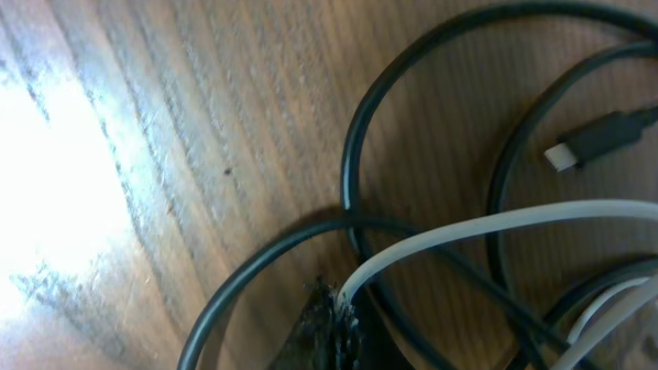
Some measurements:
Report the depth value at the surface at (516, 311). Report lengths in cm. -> That's 12.0 centimeters.
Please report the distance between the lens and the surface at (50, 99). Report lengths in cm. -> The depth is 8.3 centimeters.
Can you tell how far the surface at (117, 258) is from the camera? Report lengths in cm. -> The surface at (117, 258) sits about 9.3 centimeters away.
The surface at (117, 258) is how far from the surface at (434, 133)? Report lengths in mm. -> About 95 millimeters.
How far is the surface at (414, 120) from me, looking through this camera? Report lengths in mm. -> That's 106 millimeters.
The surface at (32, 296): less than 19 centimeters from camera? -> yes
